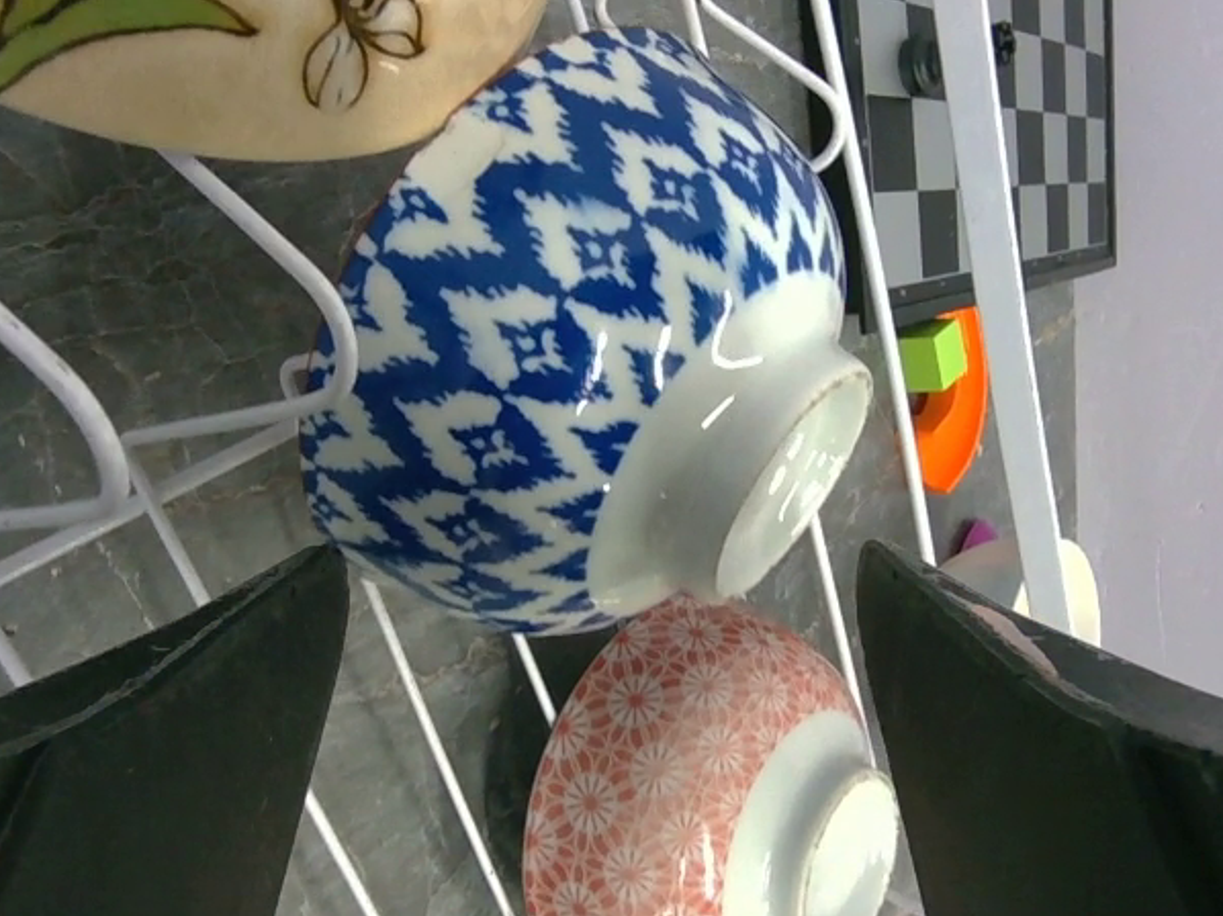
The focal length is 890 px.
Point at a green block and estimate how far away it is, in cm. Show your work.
Position in the image: (929, 342)
Endpoints: (926, 323), (940, 392)
Apparent span = √((940 - 926)² + (392 - 323)²) = 70 px
True span ≈ 2.9 cm
Depth = focal length · true span / apparent span = 890 · 2.9 / 70 = 36.9 cm
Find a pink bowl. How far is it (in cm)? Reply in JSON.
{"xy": [712, 802], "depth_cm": 20.2}
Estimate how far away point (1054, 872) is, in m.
0.084
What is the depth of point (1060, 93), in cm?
45.9
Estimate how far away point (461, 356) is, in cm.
12.0
